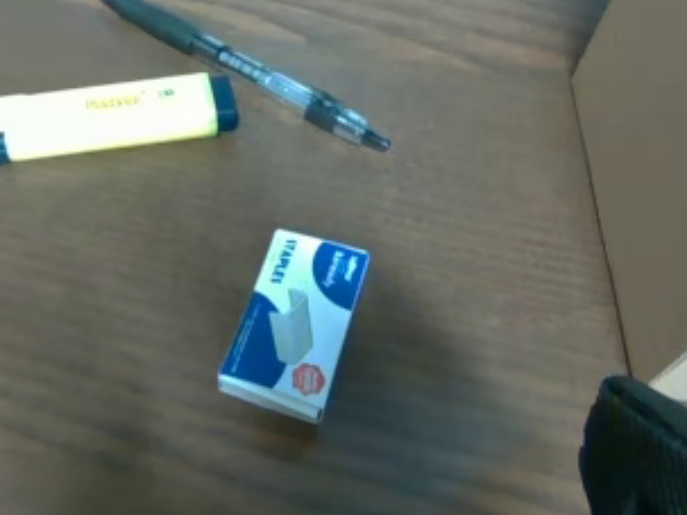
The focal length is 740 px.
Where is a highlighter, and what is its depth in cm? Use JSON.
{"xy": [116, 116], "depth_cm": 26.5}
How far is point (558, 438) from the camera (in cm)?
21.0
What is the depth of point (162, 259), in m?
0.24
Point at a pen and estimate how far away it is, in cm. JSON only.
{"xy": [329, 116], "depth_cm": 27.7}
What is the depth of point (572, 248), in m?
0.25
